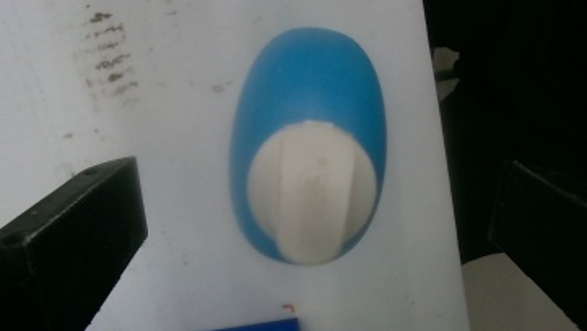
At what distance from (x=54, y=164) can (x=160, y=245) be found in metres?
0.107

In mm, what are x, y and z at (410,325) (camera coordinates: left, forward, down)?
(-99, 304, 136)

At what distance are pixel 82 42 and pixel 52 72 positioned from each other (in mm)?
33

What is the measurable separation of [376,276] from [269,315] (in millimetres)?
96

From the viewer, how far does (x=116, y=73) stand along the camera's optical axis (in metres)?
0.266

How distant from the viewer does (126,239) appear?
3.39 inches

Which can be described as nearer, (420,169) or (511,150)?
(420,169)

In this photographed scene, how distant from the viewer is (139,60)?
265 mm

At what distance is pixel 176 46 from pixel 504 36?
346 mm

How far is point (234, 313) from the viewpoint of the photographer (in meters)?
0.299

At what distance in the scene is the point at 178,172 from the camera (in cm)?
27.9

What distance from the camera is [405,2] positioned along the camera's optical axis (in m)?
0.263

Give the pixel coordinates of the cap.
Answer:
[311,190]

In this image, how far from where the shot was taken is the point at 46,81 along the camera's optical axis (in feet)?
0.874

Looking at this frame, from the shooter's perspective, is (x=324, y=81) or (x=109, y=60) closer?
(x=324, y=81)

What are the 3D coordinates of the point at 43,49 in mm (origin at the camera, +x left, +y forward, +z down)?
(194, 262, -90)

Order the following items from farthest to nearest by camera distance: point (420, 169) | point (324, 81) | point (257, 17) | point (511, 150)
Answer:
point (511, 150)
point (420, 169)
point (257, 17)
point (324, 81)

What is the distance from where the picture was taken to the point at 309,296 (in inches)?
11.71
